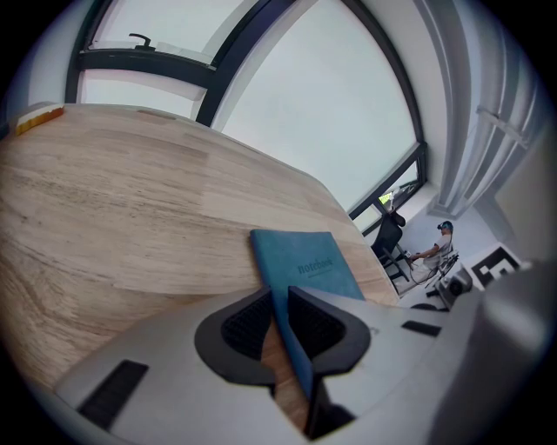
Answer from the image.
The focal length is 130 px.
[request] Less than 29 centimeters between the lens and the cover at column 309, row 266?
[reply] Yes
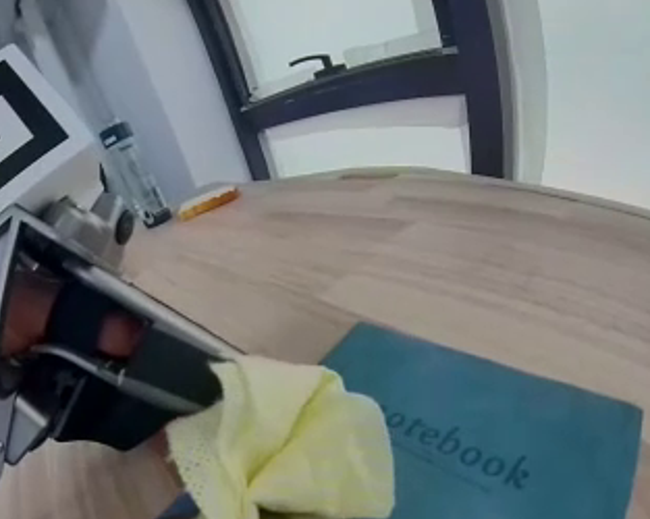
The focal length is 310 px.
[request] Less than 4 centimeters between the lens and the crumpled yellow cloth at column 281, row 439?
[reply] No
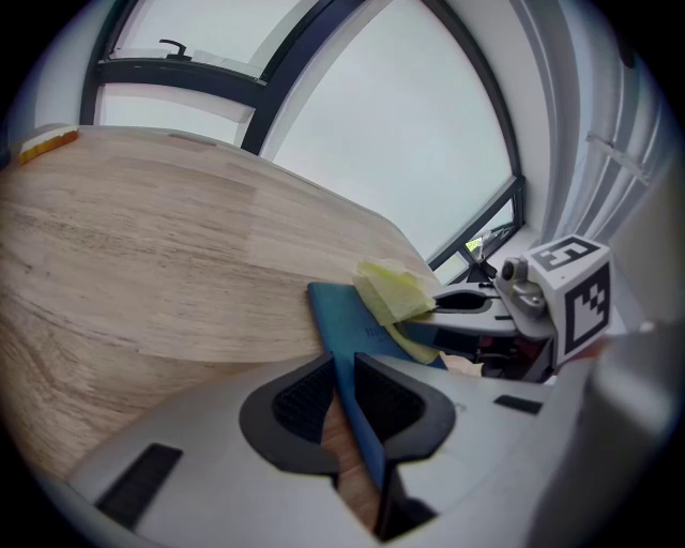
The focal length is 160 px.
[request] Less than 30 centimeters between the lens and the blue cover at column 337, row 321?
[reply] Yes
